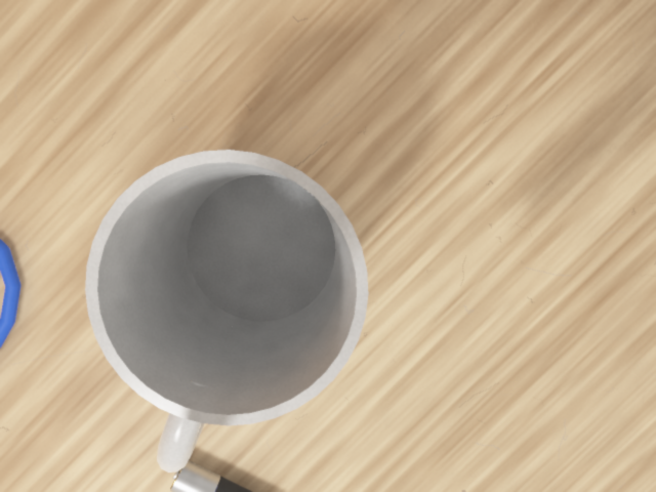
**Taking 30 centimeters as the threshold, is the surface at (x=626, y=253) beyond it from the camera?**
no

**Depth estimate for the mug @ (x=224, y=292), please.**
21.5 centimeters

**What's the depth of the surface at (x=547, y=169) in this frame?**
22.0 centimeters

